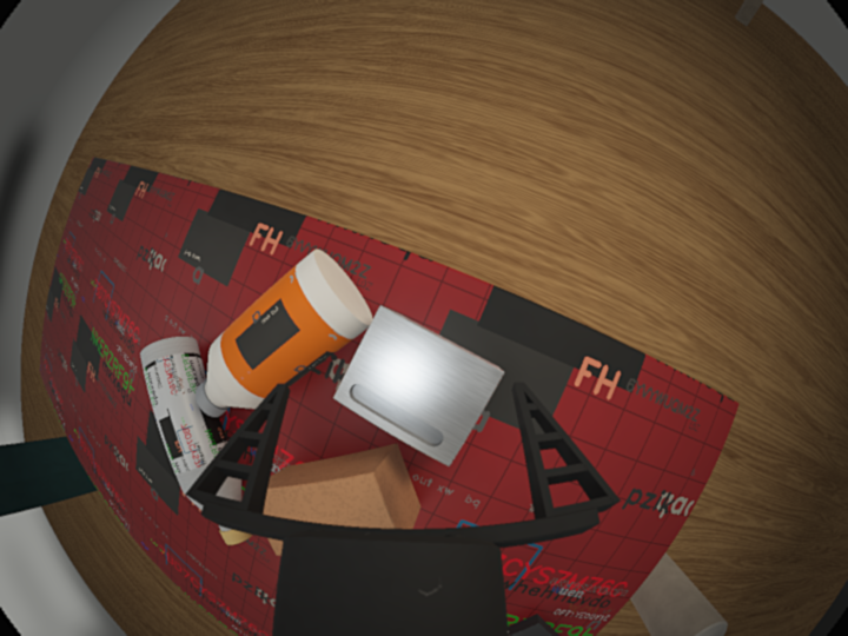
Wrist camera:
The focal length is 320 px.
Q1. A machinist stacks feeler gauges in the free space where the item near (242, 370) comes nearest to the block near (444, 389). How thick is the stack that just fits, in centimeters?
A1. Around 0.5 centimeters

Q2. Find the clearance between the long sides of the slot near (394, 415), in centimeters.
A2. Around 1.1 centimeters

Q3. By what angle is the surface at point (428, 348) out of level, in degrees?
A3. Around 0°

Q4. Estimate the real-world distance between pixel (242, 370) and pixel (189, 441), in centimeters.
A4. Around 9.7 centimeters

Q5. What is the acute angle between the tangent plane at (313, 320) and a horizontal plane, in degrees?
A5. Around 31°

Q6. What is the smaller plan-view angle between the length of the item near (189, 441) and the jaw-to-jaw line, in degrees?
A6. Around 67°

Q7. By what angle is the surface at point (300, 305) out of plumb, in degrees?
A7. Around 81°

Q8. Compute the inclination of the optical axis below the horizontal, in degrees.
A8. Around 80°

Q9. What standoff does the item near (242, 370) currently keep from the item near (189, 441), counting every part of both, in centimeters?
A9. Around 0.7 centimeters

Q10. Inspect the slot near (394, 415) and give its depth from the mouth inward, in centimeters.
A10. Around 0.6 centimeters

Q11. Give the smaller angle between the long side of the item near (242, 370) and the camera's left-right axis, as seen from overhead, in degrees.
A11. Around 35°

